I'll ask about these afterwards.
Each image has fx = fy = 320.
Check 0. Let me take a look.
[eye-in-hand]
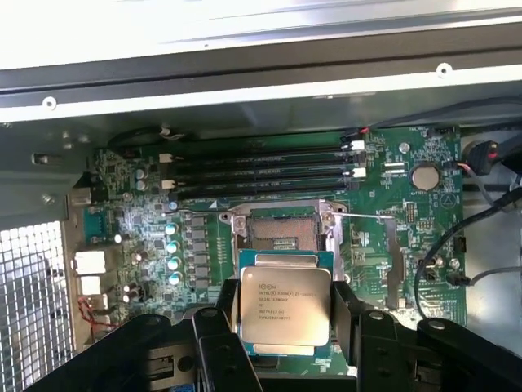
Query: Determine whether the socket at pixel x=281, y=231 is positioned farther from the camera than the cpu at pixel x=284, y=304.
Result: Yep.
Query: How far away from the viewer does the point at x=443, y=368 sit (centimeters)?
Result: Approx. 9.1 centimeters.
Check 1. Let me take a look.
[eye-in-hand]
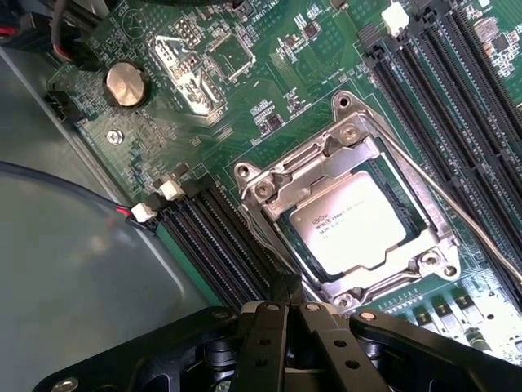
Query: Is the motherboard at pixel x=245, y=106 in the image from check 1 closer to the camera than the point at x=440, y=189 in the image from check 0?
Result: Yep.
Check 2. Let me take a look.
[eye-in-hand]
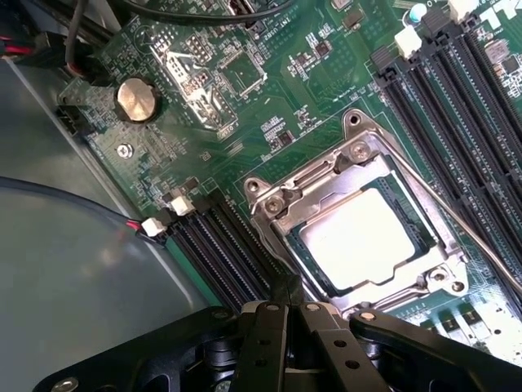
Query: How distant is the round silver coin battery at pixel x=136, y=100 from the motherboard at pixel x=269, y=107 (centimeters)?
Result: Approx. 6.5 centimeters.
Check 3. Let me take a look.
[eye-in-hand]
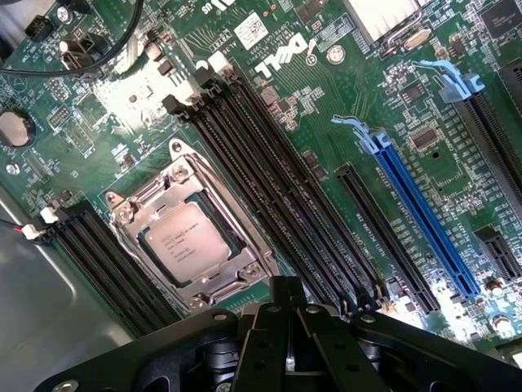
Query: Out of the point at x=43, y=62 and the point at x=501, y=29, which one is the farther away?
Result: The point at x=43, y=62.
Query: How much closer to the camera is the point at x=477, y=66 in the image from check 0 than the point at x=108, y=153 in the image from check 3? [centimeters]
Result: 8.3 centimeters.
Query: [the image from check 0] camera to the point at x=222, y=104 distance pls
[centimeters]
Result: Approx. 11.4 centimeters.
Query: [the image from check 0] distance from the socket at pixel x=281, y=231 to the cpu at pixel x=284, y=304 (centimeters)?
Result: Approx. 12.3 centimeters.
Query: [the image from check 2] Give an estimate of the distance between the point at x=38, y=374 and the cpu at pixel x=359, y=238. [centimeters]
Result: Approx. 13.2 centimeters.
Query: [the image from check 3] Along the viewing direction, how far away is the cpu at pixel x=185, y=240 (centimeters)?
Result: Approx. 18.6 centimeters.
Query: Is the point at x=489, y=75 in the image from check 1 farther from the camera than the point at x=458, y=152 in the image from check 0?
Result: Nope.
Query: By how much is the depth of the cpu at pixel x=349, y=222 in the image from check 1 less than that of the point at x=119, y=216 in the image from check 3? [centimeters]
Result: 4.4 centimeters.
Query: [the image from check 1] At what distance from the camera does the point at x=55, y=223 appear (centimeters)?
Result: Approx. 13.4 centimeters.
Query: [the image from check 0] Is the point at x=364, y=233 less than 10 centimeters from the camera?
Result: Nope.
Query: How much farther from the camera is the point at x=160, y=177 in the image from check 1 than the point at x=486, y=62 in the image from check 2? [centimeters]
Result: 4.6 centimeters.
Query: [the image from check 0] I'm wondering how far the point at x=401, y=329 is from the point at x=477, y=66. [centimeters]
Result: Approx. 9.0 centimeters.
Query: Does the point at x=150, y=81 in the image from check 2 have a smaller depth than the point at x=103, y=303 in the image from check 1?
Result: Nope.
